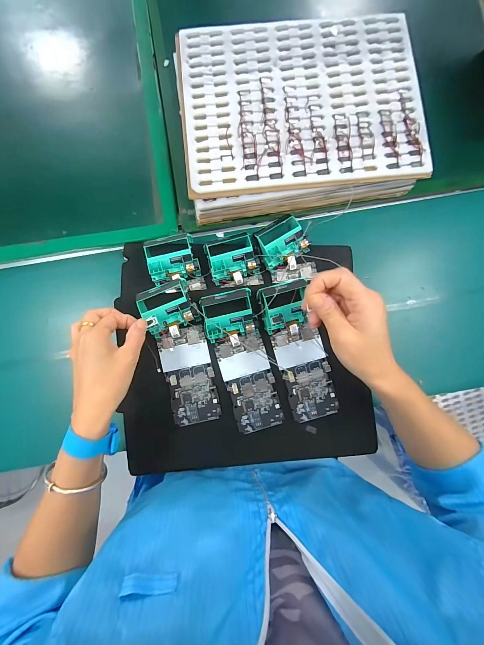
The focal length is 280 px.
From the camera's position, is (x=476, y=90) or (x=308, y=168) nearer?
(x=308, y=168)

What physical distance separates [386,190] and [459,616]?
1.511 ft

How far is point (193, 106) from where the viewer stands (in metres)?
0.369

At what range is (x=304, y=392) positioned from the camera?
0.401 meters

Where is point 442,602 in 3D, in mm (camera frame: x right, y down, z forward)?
(156, 219, 231)

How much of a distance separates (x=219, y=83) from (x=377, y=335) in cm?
38.6

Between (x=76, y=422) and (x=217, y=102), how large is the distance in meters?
0.431

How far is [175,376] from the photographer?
0.387 metres

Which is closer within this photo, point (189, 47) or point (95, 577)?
point (95, 577)

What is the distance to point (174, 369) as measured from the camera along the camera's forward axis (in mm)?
387

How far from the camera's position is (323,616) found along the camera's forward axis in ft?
0.686

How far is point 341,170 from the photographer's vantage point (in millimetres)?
370

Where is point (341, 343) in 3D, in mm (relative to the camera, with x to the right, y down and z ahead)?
(95, 20, 274)

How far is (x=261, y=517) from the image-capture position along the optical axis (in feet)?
0.928

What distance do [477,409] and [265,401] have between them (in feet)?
2.247

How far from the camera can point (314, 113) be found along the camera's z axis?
0.372 m

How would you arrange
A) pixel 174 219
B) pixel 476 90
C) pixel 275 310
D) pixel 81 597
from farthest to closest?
pixel 476 90
pixel 174 219
pixel 275 310
pixel 81 597

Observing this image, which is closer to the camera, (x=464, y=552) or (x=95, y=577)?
(x=95, y=577)

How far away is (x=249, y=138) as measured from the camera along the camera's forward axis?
366 millimetres

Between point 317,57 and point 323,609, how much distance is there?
596 mm

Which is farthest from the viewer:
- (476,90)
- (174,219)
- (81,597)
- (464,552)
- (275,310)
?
(476,90)

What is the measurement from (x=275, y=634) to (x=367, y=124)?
1.721 feet

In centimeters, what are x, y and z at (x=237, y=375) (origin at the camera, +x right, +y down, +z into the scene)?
(-0.8, 7.3, 39.3)
